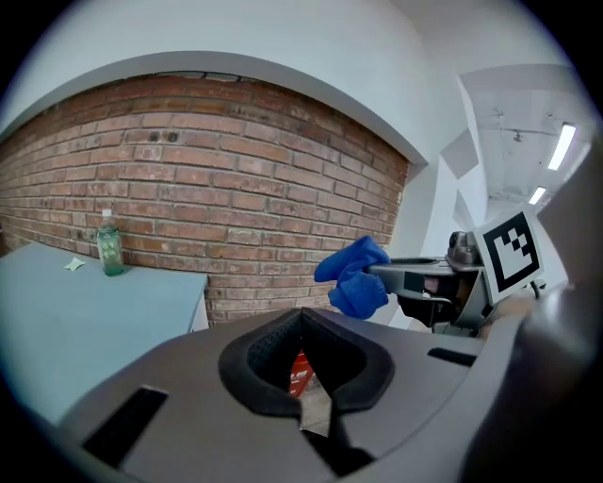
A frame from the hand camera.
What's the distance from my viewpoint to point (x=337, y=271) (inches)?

8.0 inches

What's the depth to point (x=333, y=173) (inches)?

20.9 inches

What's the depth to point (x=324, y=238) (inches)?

23.6 inches

